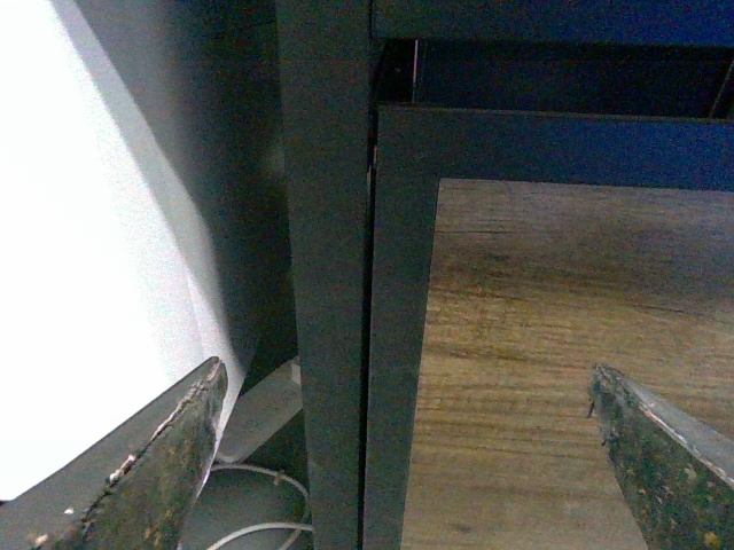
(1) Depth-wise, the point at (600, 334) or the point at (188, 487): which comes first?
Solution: the point at (188, 487)
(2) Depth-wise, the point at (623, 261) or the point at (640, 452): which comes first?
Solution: the point at (640, 452)
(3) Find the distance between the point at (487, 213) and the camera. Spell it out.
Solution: two hundred four millimetres
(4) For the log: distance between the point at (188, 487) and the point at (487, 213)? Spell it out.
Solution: one hundred sixty-three millimetres
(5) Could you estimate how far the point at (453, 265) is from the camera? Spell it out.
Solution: two hundred twenty millimetres
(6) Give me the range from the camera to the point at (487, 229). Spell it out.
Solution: two hundred eight millimetres
